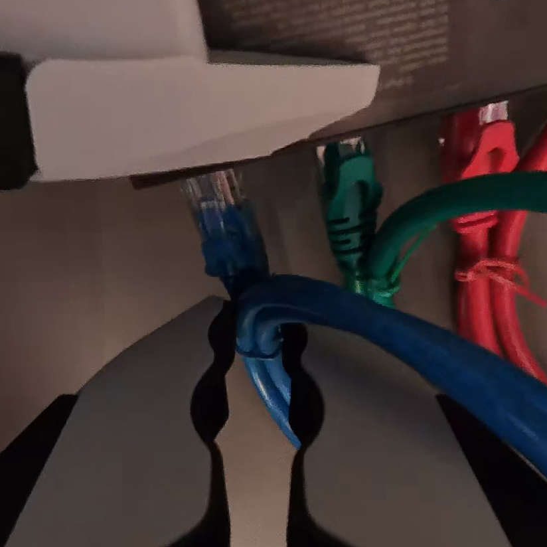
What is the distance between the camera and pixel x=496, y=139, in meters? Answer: Close to 0.111 m.
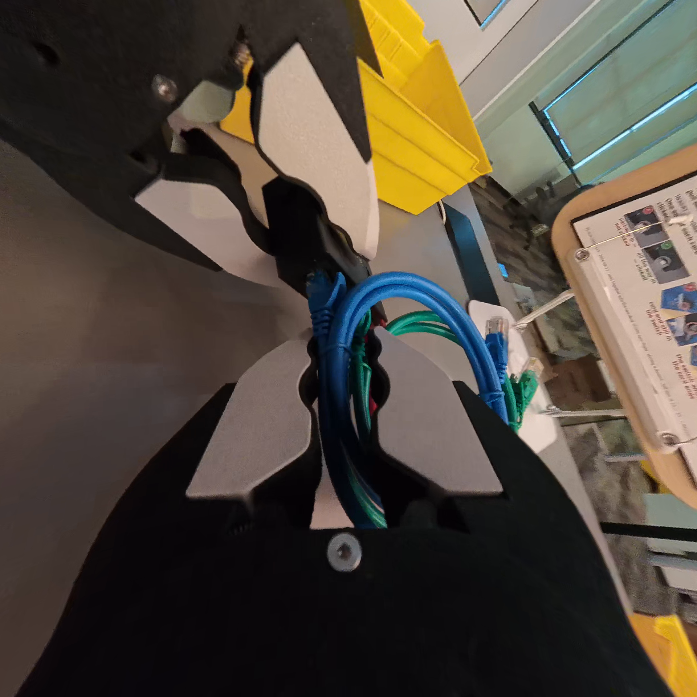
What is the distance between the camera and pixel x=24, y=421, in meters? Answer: Close to 0.119 m.
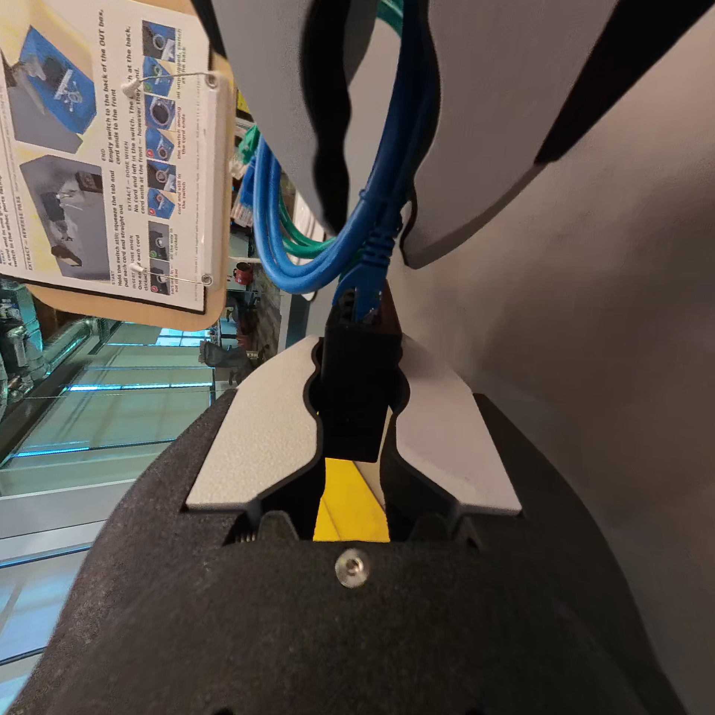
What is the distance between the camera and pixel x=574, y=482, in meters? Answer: Close to 0.128 m.
